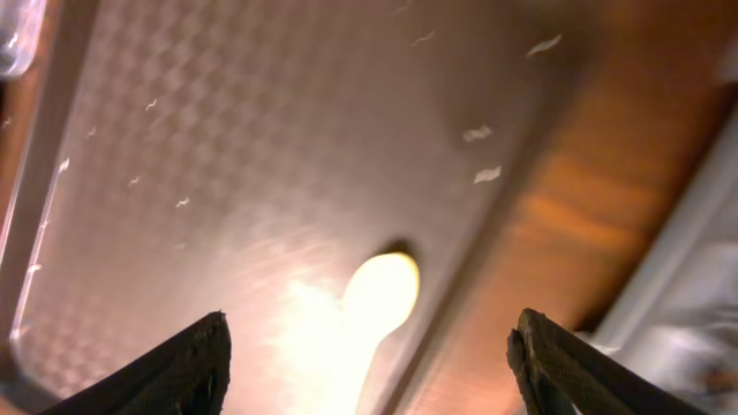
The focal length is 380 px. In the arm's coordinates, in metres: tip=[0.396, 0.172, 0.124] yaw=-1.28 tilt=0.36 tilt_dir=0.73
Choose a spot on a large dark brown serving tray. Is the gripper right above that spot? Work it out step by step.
Large dark brown serving tray: at (249, 148)
Going straight down, the gripper lands at: (402, 242)
Gap right in the image ≈ -0.096 m
Gap up in the image ≈ 0.056 m
Image right, in the arm's axes = (cos(yaw), sin(yaw)) = (cos(-1.28), sin(-1.28)) = (0.287, -0.958)
Image up, in the arm's axes = (-sin(yaw), cos(yaw)) = (0.958, 0.287)
Move = gap right × image right + gap up × image up = -0.096 × (0.287, -0.958) + 0.056 × (0.958, 0.287) = (0.026, 0.108) m
Target = tip + move = (0.396, 0.172) + (0.026, 0.108) = (0.422, 0.280) m
Length of the move = √(0.026² + 0.108²) = 0.111 m
Lined up (within 0.02 m)? 0.111 ≥ 0.02, so no
